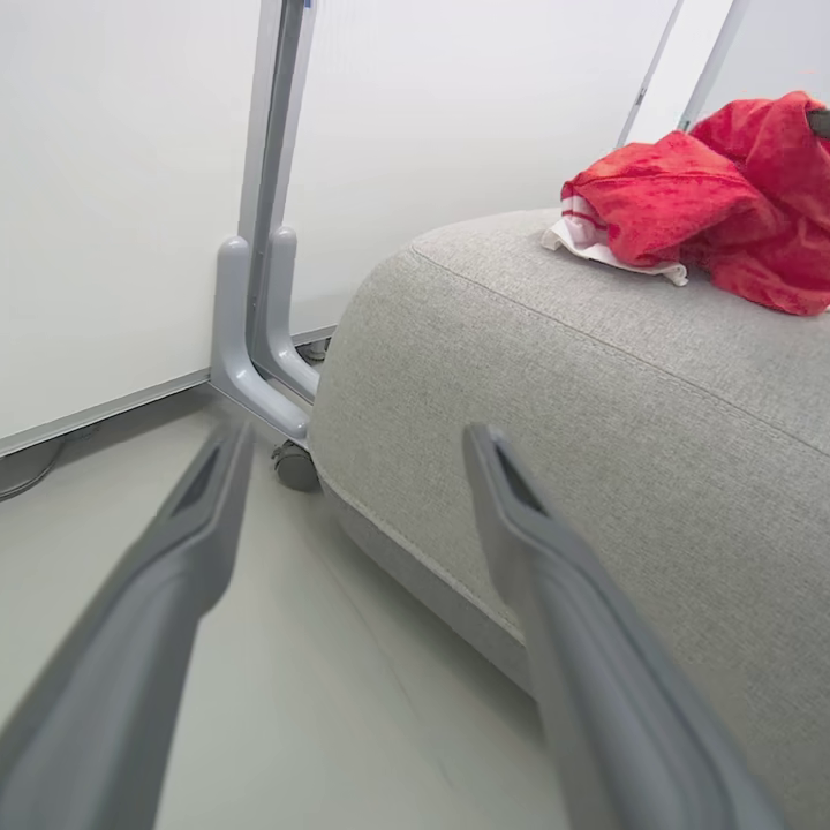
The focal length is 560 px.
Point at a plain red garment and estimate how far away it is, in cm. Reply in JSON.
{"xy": [739, 200], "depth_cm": 33.8}
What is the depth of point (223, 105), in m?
0.525
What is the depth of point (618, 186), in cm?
37.6
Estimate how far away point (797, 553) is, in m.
0.279
